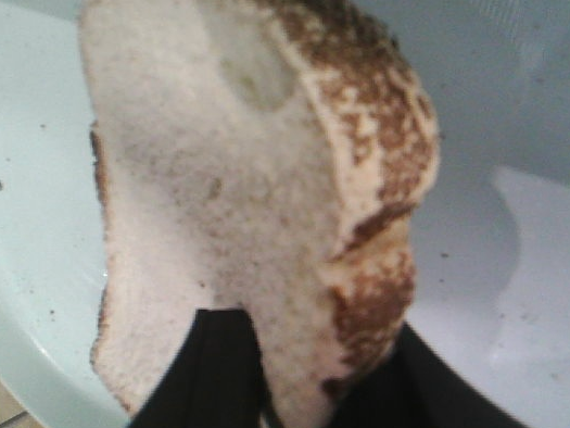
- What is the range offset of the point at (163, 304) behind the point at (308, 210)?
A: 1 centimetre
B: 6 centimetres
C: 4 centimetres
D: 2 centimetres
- B
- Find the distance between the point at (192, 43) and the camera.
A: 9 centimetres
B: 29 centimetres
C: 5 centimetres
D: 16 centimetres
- A
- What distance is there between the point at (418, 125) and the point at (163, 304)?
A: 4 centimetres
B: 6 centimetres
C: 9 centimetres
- C
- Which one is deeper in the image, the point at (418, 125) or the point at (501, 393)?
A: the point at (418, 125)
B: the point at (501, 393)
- B
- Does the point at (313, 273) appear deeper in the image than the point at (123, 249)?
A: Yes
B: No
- B
